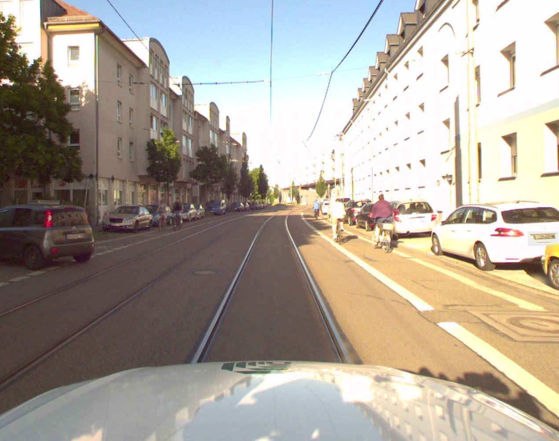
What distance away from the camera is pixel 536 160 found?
13938 millimetres

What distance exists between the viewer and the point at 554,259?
7.69 m

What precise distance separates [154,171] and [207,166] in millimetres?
14863

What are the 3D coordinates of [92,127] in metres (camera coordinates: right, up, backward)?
(-12.15, 5.94, -26.55)

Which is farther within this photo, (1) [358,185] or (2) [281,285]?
(1) [358,185]

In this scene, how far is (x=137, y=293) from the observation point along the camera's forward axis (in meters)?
7.08

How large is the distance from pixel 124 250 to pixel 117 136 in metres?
19.5

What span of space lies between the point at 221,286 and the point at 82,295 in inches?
91.9

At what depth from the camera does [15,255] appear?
32.2 feet

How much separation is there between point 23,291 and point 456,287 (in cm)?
769

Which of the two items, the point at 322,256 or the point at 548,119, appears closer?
the point at 322,256

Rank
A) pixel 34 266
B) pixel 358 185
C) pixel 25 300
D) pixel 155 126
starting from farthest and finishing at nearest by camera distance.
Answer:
pixel 358 185 → pixel 155 126 → pixel 34 266 → pixel 25 300

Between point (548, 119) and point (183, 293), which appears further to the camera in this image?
point (548, 119)

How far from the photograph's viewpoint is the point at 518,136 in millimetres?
14889

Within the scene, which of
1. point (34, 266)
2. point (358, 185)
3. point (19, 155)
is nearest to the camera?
point (34, 266)

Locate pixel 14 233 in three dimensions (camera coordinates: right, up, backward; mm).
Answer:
(-6312, -293, -9744)

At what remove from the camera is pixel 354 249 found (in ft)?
45.1

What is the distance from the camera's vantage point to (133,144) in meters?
33.5

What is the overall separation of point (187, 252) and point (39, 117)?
14762 millimetres

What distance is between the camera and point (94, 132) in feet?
87.1

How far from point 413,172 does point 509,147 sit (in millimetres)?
10075

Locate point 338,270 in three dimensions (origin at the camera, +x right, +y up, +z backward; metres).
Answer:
(1.25, -1.06, -9.57)

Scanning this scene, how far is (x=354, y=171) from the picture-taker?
4983 cm
